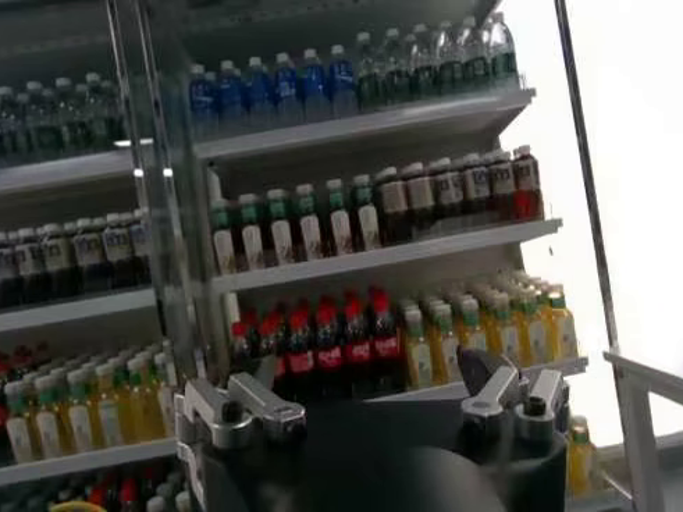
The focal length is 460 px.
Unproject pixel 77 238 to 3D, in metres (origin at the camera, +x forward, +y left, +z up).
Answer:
(1.166, 0.658, 0.043)

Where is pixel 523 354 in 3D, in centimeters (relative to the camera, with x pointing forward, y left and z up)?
(112.5, -45.3, -24.3)

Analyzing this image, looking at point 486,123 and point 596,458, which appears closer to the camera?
point 596,458

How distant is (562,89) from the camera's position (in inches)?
60.82

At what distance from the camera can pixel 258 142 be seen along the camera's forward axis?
116.5 cm

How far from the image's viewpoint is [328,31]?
1443 mm

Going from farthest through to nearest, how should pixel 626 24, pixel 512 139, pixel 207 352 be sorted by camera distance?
pixel 626 24
pixel 512 139
pixel 207 352

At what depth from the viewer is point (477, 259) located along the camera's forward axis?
147.6cm

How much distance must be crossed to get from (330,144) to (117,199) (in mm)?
670

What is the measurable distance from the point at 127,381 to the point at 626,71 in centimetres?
199.4

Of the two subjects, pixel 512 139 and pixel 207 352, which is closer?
pixel 207 352

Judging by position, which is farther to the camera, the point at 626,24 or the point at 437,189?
the point at 626,24

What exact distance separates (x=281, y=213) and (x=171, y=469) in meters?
0.770

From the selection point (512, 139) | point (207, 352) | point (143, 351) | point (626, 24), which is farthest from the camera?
point (626, 24)

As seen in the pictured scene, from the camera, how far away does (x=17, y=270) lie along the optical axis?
1173 millimetres

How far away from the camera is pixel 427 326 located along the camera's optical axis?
1.177 meters

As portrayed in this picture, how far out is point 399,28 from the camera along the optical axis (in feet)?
4.799

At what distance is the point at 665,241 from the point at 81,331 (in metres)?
2.091

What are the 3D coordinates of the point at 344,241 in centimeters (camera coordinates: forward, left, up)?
(116.8, -0.8, 3.7)

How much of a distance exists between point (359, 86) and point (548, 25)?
0.800m

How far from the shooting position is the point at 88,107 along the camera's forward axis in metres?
1.207

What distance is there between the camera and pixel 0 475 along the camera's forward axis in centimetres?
109.8

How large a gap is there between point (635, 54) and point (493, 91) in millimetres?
930
